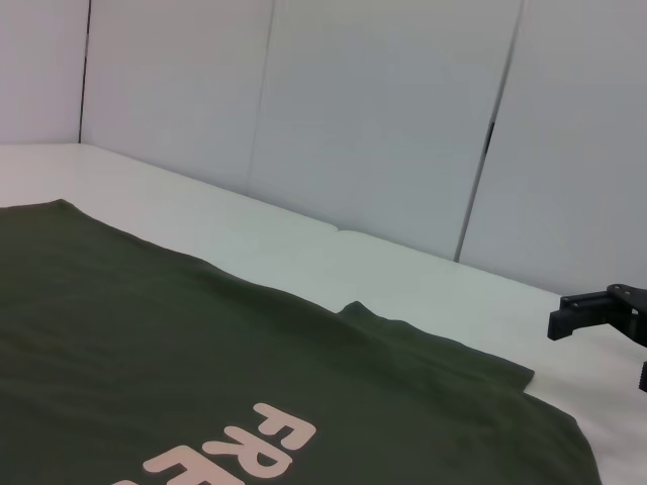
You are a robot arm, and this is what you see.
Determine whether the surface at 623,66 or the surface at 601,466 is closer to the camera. The surface at 601,466.
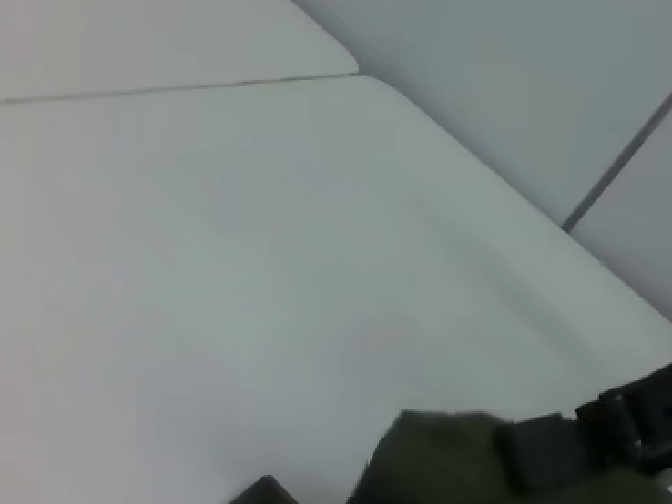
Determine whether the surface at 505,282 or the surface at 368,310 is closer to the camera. The surface at 368,310.
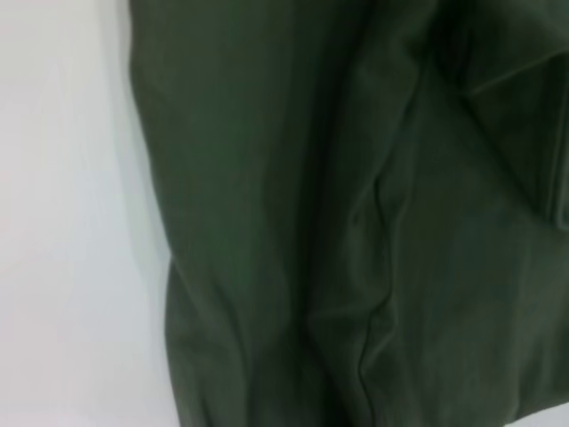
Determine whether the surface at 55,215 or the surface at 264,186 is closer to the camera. The surface at 55,215.
